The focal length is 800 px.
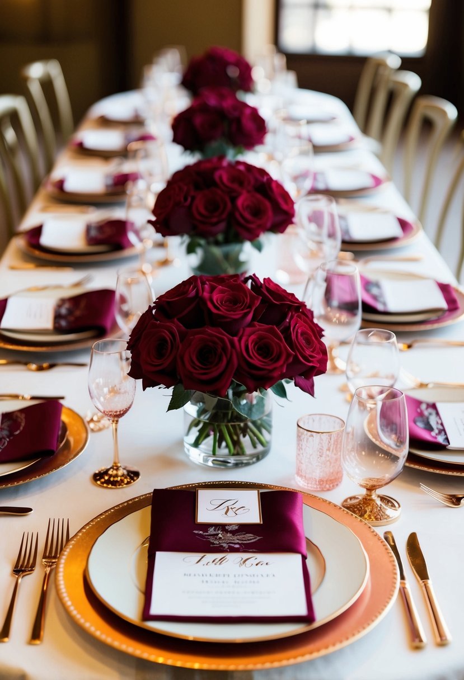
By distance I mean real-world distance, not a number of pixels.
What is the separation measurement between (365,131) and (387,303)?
3642mm

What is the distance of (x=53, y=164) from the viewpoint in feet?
12.6

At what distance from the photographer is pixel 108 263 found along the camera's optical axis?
78.6 inches

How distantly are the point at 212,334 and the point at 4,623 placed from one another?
409mm

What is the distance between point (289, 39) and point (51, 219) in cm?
562

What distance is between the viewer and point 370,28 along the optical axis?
7.07m

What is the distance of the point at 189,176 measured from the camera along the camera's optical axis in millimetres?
1617

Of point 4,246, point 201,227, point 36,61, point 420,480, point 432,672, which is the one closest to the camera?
point 432,672

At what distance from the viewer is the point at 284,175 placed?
7.16ft

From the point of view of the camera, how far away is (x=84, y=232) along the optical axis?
2123 mm

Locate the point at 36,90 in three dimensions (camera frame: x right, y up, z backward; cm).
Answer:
(-90, 115, -367)

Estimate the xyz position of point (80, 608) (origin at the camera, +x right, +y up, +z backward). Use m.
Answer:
(-0.16, -0.29, -0.85)

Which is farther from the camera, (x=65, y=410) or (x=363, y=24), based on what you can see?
(x=363, y=24)

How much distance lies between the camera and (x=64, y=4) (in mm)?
6508

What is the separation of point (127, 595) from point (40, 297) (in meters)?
0.97

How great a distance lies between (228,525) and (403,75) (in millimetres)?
3187

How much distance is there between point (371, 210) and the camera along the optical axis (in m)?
2.28

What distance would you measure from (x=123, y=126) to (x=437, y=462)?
2.62 meters

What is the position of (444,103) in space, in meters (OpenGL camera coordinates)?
(0.78, 0.87, -2.94)

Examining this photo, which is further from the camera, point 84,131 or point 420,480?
point 84,131

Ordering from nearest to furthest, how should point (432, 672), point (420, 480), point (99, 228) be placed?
point (432, 672) < point (420, 480) < point (99, 228)

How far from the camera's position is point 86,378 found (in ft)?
4.75

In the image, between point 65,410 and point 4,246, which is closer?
point 65,410
